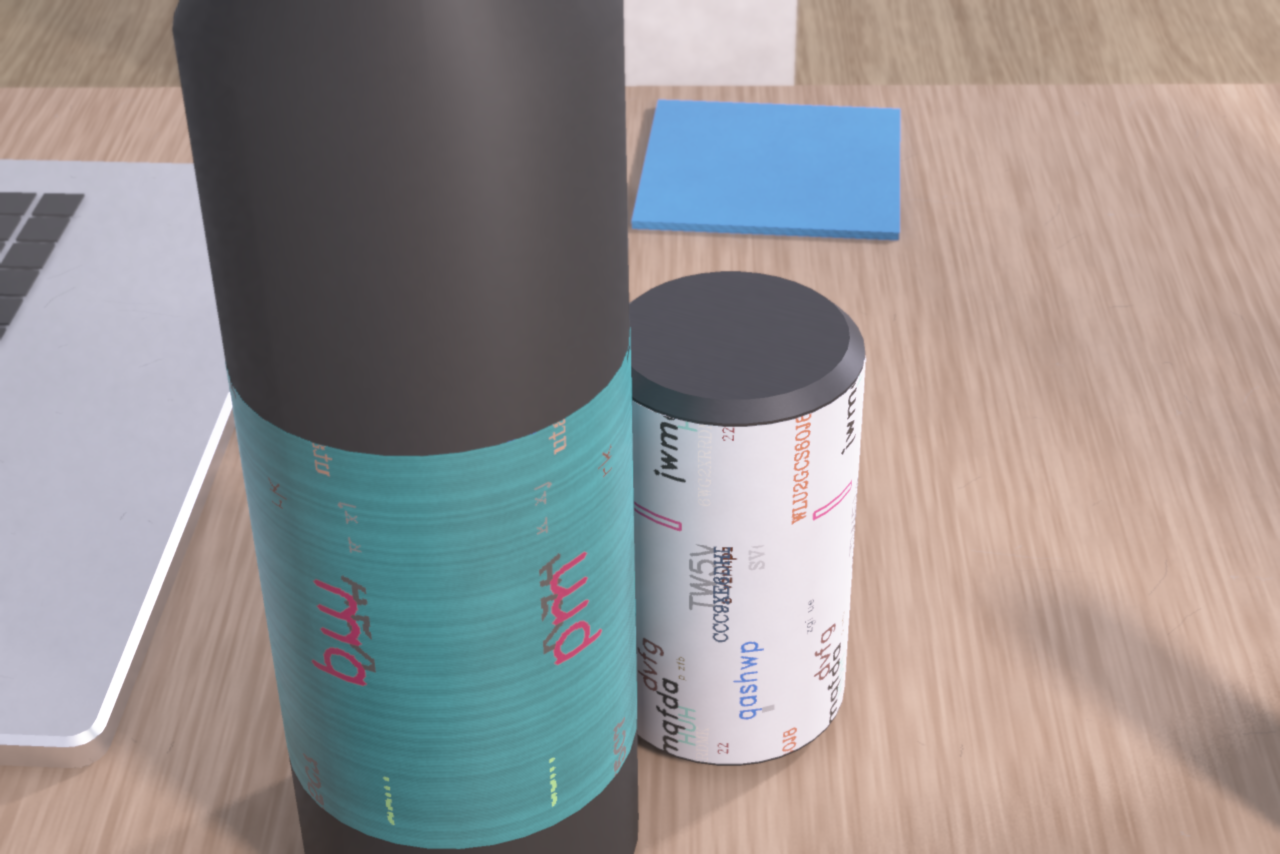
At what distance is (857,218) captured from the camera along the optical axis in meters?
0.78

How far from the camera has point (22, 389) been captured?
0.68 metres

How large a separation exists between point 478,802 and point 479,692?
3.4 cm

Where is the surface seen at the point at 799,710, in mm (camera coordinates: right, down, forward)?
(43, 76, 539)

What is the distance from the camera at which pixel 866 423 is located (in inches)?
26.62

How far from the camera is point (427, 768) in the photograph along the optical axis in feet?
1.50

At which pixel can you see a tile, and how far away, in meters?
(772, 170), 0.810 meters

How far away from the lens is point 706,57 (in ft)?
7.13

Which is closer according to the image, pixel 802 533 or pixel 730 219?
pixel 802 533

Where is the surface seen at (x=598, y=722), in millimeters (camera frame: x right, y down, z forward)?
(-10, 69, 473)

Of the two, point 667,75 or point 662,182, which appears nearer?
point 662,182

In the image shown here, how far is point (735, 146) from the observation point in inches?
32.56

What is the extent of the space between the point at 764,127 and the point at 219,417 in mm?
287

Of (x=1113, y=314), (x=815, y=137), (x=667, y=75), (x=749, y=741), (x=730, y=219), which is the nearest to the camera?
(x=749, y=741)

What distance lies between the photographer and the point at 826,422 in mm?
486

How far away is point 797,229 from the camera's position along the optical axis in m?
0.77

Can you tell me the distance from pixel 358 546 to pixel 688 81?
1818 mm

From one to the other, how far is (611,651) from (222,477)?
232 mm
